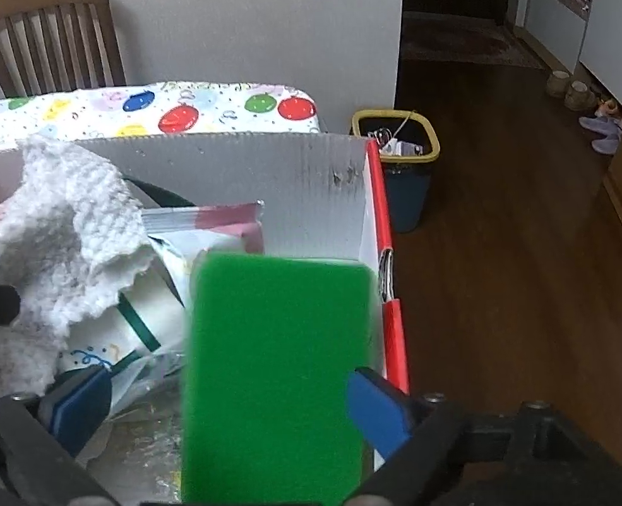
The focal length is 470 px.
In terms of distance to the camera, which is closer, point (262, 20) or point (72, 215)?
point (72, 215)

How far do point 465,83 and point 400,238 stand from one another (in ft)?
3.551

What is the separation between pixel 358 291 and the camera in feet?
0.526

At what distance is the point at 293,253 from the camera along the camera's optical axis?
32.8 cm

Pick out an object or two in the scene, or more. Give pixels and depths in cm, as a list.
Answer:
- yellow-rimmed bin (397,149): 124.4 cm
- green sponge (274,370): 14.6 cm
- wooden chair (50,35): 100.4 cm

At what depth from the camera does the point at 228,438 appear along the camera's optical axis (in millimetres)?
138

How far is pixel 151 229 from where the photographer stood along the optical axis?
201 mm

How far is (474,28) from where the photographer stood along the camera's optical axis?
2442 millimetres

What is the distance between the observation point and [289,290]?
154 millimetres

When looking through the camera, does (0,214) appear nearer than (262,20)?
Yes

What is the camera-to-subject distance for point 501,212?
1431 mm

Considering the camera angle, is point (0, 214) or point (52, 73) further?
point (52, 73)

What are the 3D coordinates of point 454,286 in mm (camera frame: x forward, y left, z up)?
(1234, -391, -87)

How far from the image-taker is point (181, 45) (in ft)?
3.643

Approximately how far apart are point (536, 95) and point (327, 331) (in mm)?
2252

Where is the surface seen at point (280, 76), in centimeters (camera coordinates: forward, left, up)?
(120.2, 7.0, 47.4)

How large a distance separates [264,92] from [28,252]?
361mm

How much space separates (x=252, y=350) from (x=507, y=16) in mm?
3016
